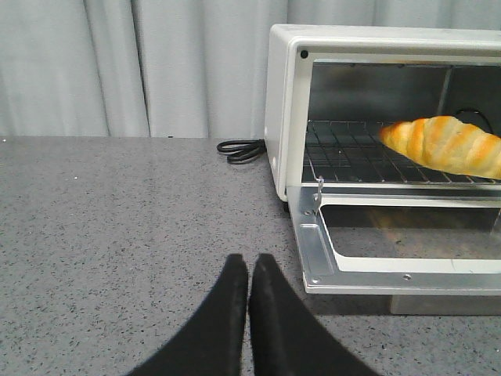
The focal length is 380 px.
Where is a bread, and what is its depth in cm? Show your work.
Position in the image: (444, 144)
Endpoints: (436, 169), (449, 116)
Span in the image = sqrt((449 - 436)^2 + (169 - 116)^2) = 55 px
Actual span ≈ 5.9 cm
Depth = focal length * actual span / span in the image = 380 * 5.9 / 55 = 40.8 cm
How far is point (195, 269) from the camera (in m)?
0.37
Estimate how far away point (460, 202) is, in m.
0.43
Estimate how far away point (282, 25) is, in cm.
53.3
